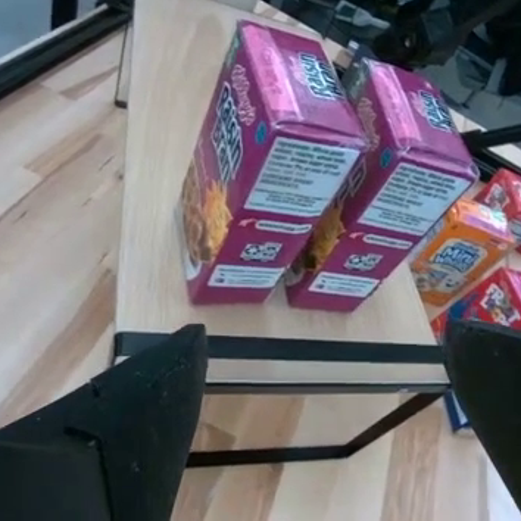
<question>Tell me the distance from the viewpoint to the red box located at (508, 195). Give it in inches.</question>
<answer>About 21.4 in.</answer>
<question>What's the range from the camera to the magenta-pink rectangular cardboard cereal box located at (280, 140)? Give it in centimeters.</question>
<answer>About 17.4 cm.</answer>
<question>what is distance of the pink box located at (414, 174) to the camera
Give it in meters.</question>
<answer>The depth is 0.200 m.</answer>
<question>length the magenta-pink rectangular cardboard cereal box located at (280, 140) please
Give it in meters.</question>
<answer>Somewhere around 0.134 m.</answer>
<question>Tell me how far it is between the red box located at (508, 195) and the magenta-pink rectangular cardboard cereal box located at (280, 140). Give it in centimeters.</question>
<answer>About 45.4 cm, straight-line.</answer>
